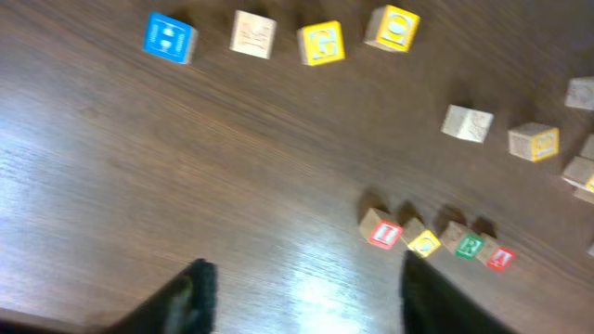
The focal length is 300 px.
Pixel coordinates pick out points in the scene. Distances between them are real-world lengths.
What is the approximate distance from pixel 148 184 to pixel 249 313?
202 millimetres

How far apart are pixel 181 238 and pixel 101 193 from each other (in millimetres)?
90

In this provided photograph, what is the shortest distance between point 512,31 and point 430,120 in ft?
0.39

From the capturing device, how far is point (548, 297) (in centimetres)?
45.4

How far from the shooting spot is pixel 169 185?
11.94 inches

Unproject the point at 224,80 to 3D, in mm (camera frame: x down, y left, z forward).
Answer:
(-81, 68, 278)

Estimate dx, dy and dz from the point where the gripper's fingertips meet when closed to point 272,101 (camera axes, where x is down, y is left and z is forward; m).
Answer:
(-0.097, 0.024, 0.196)

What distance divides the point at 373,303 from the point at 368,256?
0.259 ft

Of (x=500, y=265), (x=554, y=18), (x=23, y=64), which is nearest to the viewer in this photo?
(x=23, y=64)

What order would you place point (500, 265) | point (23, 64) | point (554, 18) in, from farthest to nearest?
point (500, 265)
point (554, 18)
point (23, 64)

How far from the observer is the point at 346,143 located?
31.8 centimetres

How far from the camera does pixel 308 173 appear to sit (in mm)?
323

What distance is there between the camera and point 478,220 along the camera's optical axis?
38.2 cm

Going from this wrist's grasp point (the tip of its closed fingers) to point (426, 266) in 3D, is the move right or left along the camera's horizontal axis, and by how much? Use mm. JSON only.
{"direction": "right", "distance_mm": 37}

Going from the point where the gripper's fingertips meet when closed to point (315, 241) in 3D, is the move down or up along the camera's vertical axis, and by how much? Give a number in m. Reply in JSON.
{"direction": "down", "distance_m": 0.053}

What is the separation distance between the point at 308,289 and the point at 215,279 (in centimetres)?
11.5

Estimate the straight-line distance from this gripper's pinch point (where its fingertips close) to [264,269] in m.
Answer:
0.28

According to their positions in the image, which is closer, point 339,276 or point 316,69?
point 316,69

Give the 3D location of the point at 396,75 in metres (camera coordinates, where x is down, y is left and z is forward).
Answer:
(-0.092, -0.099, 0.302)

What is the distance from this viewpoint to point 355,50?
0.942 feet

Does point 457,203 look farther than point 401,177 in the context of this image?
Yes

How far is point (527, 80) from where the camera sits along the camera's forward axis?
0.33m

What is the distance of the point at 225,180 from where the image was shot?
1.019 ft

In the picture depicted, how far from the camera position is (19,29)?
0.789 ft

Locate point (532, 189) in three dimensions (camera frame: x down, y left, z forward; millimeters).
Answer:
(28, -298, 379)

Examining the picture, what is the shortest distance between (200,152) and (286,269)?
172 millimetres
